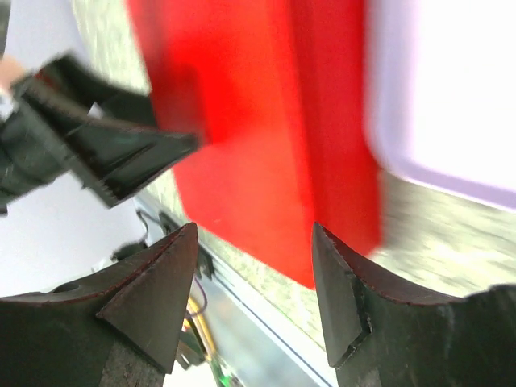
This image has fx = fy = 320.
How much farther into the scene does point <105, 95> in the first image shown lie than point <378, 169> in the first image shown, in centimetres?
7.7
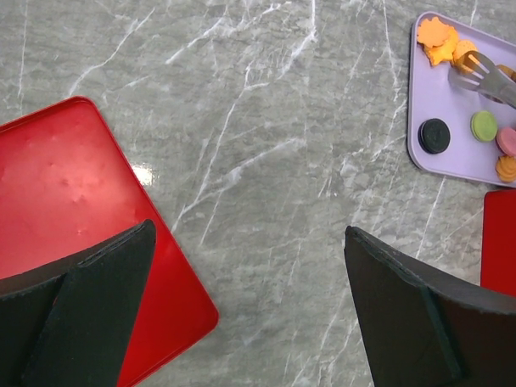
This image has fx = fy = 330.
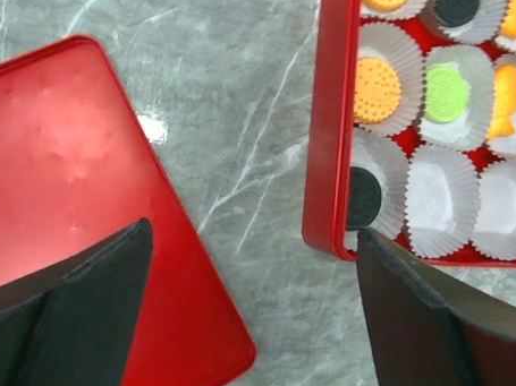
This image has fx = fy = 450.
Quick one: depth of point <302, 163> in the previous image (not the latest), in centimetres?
37.2
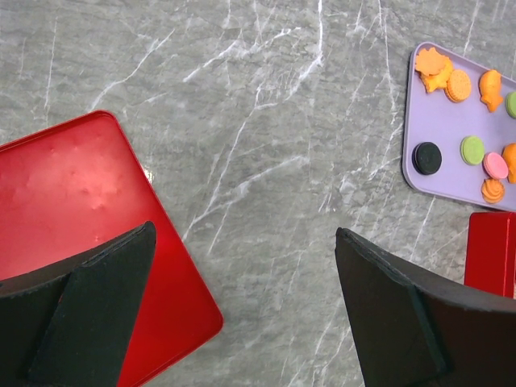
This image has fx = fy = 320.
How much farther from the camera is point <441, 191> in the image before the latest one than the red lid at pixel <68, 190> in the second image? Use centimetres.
5.8
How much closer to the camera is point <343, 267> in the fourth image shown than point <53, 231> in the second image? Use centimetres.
15.2
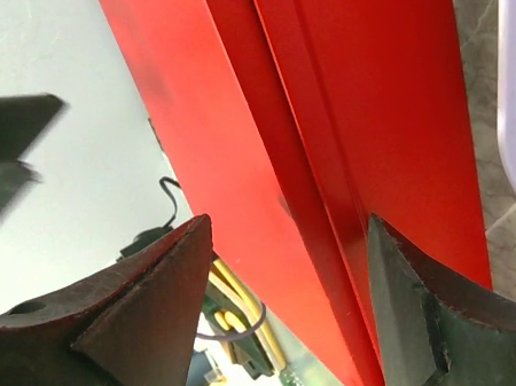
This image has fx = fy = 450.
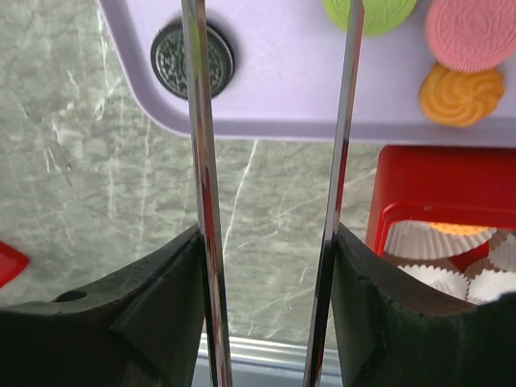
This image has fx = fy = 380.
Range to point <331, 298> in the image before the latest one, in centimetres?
15.6
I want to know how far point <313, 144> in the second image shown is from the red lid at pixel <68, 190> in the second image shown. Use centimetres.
25.2
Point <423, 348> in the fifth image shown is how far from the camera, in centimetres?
7.5
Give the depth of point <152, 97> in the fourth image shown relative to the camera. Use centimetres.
32.2
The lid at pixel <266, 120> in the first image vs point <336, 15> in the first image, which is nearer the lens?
point <336, 15> in the first image
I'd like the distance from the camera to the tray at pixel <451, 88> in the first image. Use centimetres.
16.8
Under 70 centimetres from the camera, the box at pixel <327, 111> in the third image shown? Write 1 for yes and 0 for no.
1
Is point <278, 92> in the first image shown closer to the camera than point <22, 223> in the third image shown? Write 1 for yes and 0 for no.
1
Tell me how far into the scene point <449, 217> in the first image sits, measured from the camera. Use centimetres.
20.4
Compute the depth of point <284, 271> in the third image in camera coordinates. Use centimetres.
32.2
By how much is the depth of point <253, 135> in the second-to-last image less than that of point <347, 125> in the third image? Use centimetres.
13.8
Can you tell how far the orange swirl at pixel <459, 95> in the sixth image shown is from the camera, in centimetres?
18.6
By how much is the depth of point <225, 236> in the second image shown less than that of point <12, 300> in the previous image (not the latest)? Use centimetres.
54.0
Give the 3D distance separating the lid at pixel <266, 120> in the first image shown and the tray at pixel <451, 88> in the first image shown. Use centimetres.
10.3
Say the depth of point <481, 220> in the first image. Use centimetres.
18.9
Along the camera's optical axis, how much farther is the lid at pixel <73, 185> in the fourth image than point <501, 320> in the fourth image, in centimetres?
24.2
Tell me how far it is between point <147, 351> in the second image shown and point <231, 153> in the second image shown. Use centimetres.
20.5
